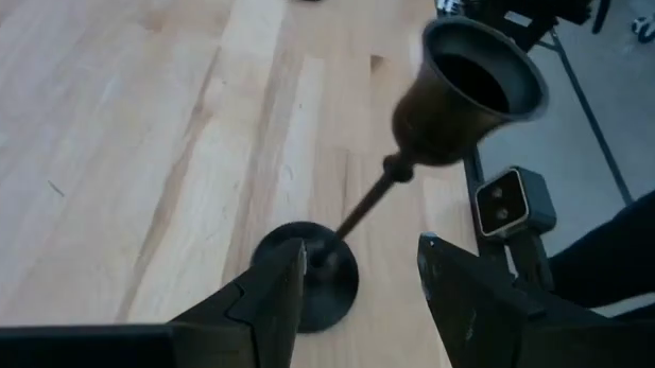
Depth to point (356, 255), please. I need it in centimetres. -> The depth is 23.5 centimetres.
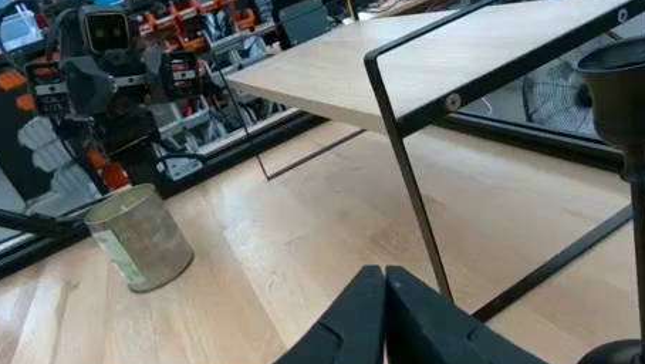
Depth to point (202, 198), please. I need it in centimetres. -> The depth is 67.6 centimetres.
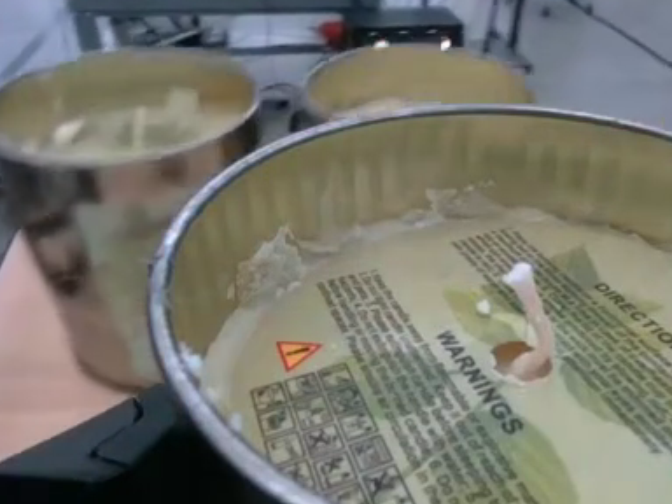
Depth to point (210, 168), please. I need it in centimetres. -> The depth is 15.6 centimetres.
